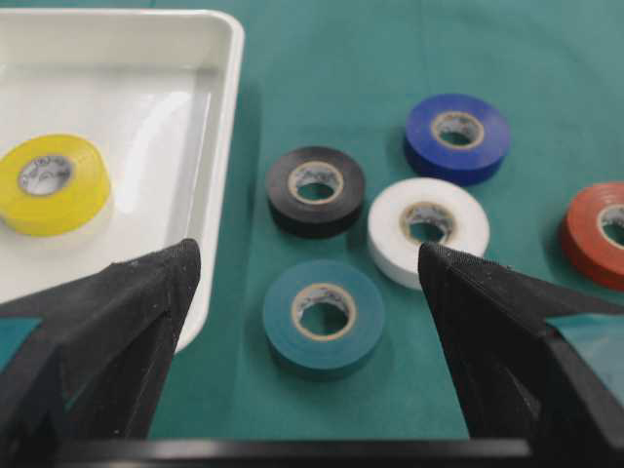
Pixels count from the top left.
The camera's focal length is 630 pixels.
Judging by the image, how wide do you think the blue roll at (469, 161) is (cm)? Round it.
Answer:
roughly 7 cm
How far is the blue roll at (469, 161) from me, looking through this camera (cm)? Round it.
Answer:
roughly 43 cm
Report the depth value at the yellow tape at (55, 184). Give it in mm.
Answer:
roughly 437 mm
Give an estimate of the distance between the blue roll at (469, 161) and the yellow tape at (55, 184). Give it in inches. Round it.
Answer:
roughly 11 in
